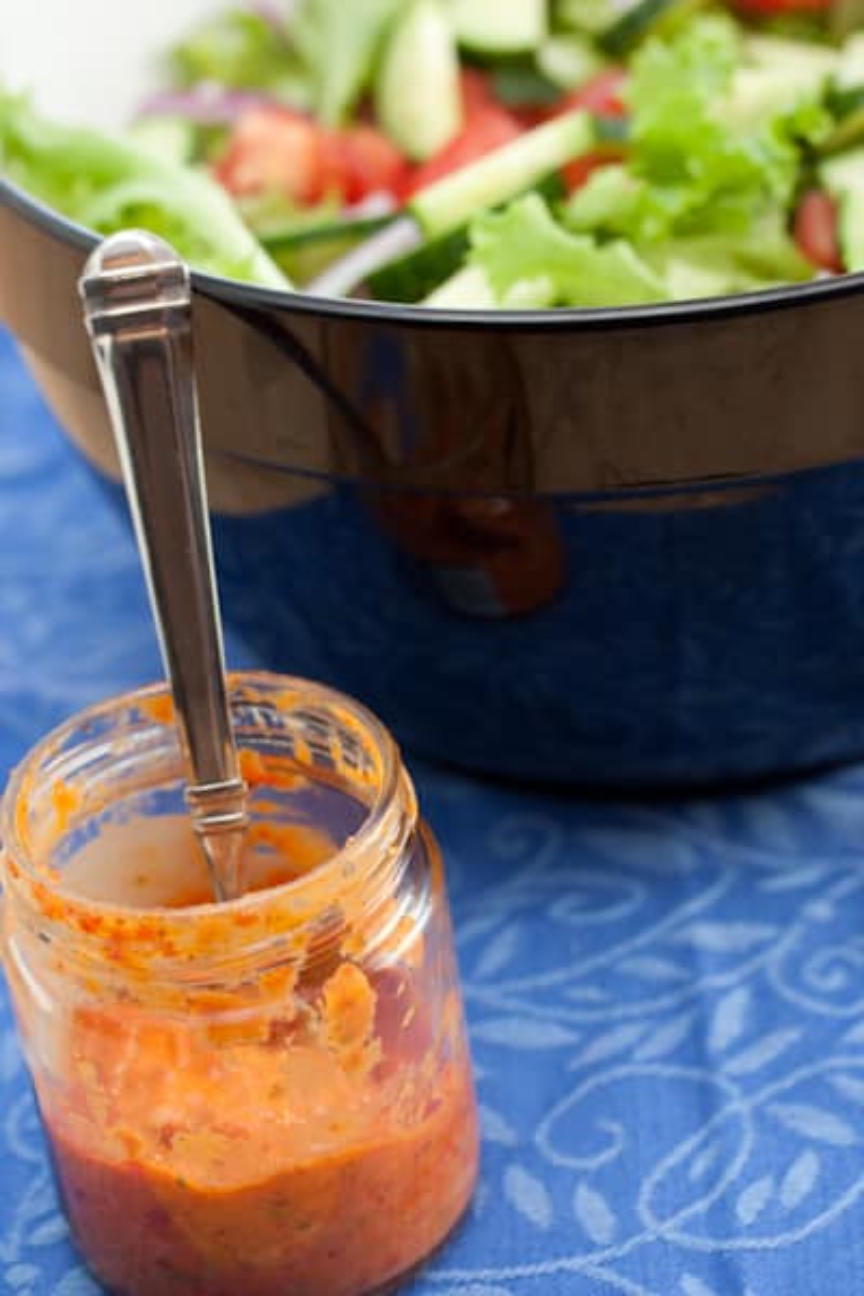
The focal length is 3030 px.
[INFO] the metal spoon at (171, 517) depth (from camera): 531 millimeters
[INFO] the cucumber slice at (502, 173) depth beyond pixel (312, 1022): 126 millimeters
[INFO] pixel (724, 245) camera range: 647 millimeters
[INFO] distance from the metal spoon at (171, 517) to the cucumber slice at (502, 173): 172 millimeters
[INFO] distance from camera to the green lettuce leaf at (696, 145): 643 millimeters
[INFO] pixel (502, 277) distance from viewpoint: 616 millimeters
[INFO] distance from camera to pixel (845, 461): 582 millimeters
